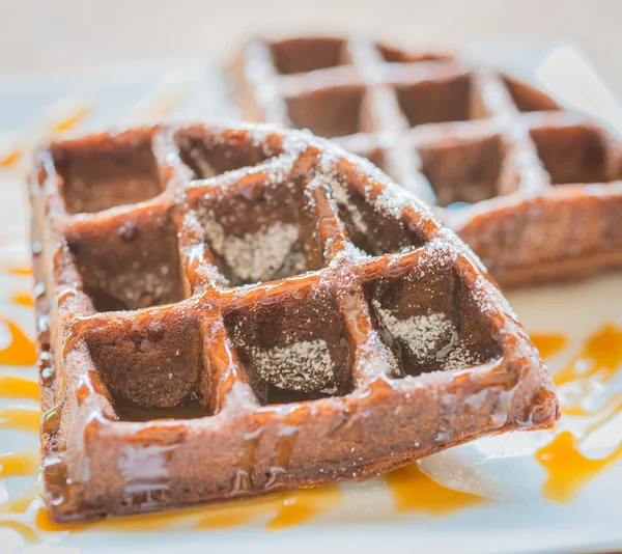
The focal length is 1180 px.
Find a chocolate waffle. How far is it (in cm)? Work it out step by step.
Position in the image: (254, 320)
Edges: (38, 295), (540, 361)
Apparent size = √((540 − 38)² + (361 − 295)²) = 506 px
Physical size ≈ 9.5 cm
Depth = focal length × physical size / apparent size = 1180 × 9.5 / 506 = 22.2 cm
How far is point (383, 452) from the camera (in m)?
0.212
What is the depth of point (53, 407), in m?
0.221
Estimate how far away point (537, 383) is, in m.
0.210
